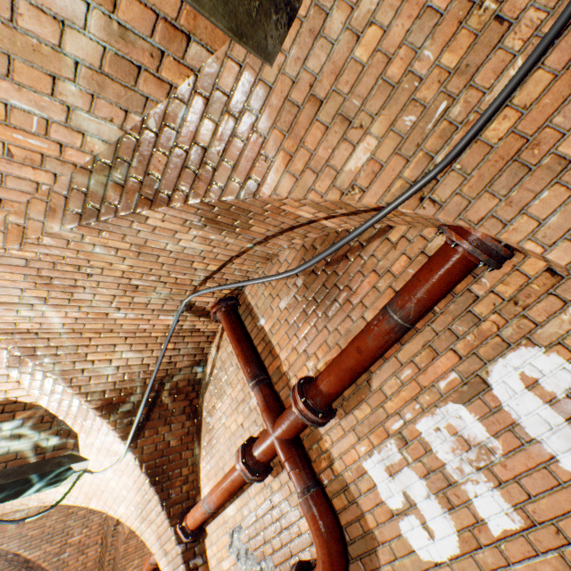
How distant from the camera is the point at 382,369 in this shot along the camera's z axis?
2.01 metres

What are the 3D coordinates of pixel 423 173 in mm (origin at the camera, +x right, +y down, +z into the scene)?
(710, -576, 1470)

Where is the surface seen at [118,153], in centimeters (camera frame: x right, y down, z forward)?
(-101, -79, 172)

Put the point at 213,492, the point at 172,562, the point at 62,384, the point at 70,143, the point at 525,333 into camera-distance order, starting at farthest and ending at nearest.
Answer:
the point at 172,562 > the point at 213,492 > the point at 62,384 > the point at 70,143 > the point at 525,333

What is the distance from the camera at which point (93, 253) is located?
220cm

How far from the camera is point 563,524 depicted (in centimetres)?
130

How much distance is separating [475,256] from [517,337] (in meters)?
0.47

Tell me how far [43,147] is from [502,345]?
8.97 feet

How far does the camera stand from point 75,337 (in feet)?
8.78

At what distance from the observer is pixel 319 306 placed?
8.13 ft

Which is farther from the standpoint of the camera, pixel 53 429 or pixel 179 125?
pixel 53 429

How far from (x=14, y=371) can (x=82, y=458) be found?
5.10ft

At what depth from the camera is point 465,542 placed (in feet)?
5.11

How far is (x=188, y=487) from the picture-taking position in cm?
359

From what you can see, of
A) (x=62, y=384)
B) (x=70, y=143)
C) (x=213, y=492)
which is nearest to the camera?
(x=70, y=143)

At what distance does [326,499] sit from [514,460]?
1.33 meters

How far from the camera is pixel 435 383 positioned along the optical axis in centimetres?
175

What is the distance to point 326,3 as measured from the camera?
1368 mm

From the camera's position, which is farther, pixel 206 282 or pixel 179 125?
pixel 206 282

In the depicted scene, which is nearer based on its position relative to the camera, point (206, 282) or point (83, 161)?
point (83, 161)

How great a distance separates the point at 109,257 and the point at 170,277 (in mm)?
574

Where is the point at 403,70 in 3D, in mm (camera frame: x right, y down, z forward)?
(577, -1051, 1393)

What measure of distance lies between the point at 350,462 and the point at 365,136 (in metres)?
2.19
